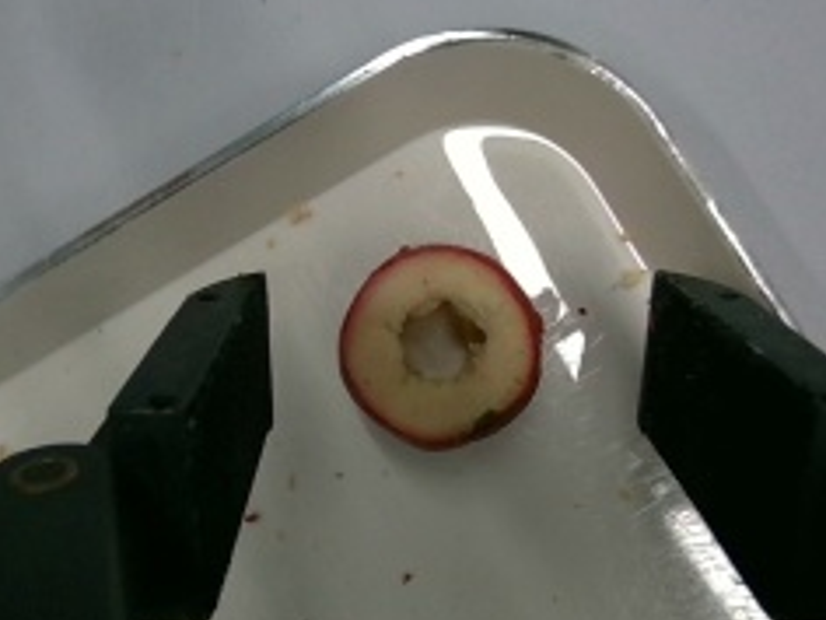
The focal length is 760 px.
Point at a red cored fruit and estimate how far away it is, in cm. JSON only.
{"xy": [439, 331], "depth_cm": 10.9}
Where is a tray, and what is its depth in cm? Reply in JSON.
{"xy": [502, 565], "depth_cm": 11.9}
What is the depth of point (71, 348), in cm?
13.0
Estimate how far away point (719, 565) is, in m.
0.116
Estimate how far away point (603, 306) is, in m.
0.123
